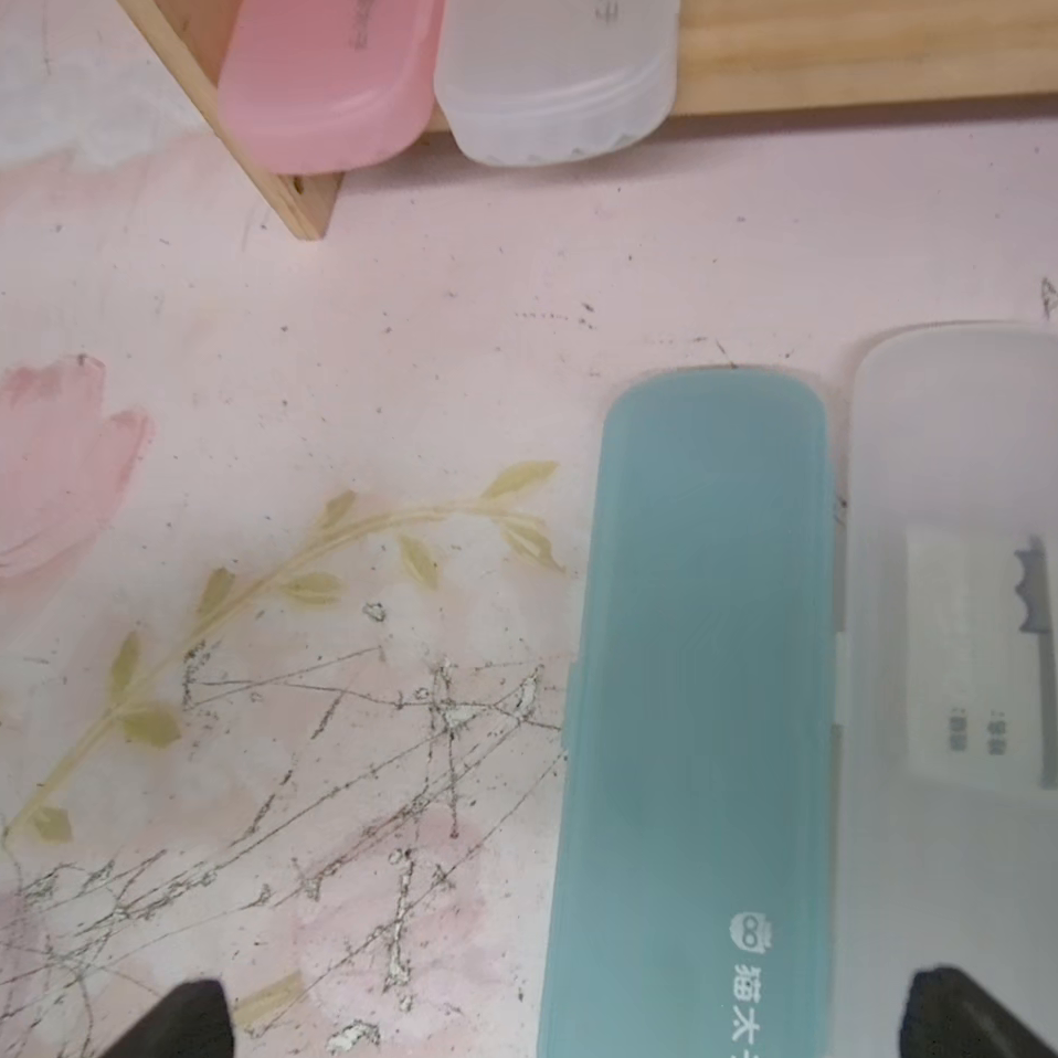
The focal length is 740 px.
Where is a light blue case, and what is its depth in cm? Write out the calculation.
Position in the image: (685, 988)
Edges: (569, 762), (830, 785)
Apparent size = √((830 - 569)² + (785 - 762)²) = 262 px
Real size ≈ 7.5 cm
Distance = focal length × real size / apparent size = 740 × 7.5 / 262 = 21.2 cm
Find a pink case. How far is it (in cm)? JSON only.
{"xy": [324, 83], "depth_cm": 23.9}
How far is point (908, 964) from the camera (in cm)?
19.6
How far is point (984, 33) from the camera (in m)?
0.208
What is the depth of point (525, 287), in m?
0.303
